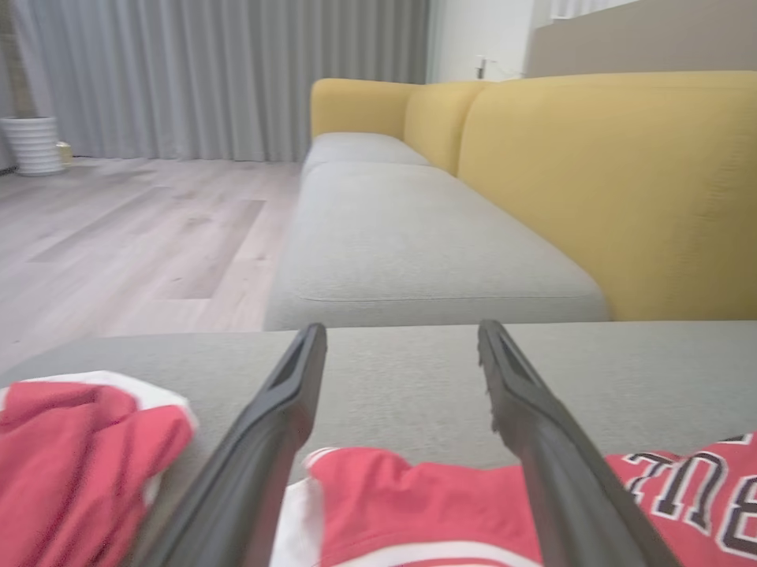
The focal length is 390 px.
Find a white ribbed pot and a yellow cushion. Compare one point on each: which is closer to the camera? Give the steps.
White ribbed pot: pixel (32, 136), depth ≈ 244.7 cm
Yellow cushion: pixel (680, 174), depth ≈ 55.9 cm
Comparison: 55.9 < 244.7
Closer to the camera: yellow cushion
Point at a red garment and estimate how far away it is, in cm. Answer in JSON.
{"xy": [32, 502], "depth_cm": 16.6}
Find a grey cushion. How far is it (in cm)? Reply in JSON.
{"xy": [408, 254], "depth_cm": 64.4}
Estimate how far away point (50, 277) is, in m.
1.254
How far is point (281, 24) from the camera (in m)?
3.030
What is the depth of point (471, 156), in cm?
138.9
